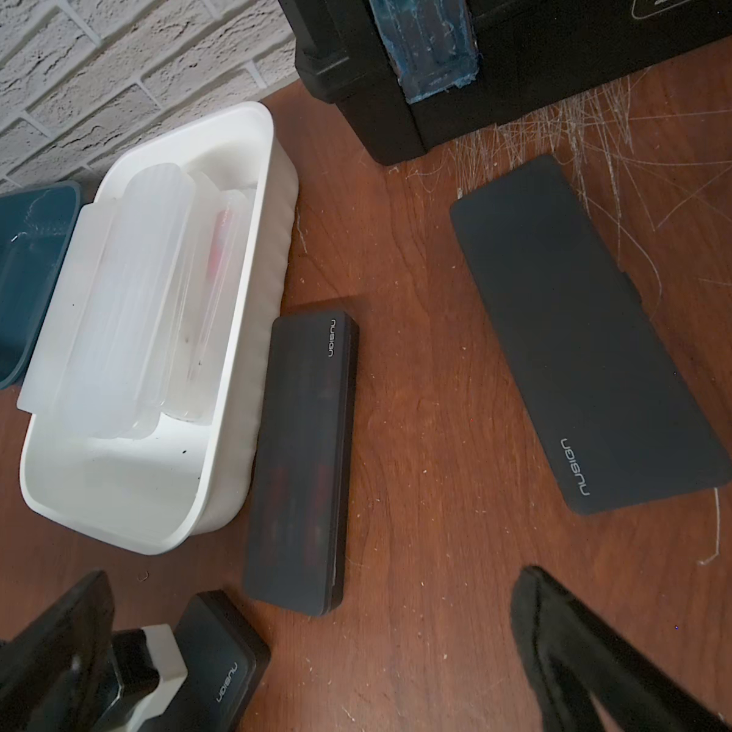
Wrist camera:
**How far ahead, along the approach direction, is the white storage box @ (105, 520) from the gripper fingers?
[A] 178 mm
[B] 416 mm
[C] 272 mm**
A

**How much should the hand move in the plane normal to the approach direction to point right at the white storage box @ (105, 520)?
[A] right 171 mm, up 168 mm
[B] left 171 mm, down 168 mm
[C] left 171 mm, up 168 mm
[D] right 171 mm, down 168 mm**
B

